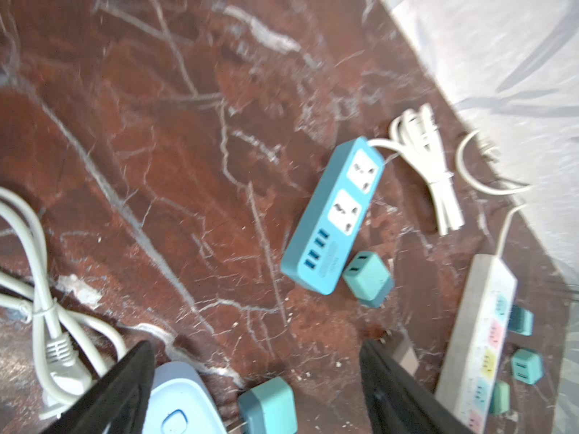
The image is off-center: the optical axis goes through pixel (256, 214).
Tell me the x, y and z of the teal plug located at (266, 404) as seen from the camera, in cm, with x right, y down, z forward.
[0.8, 15.0, 20.8]
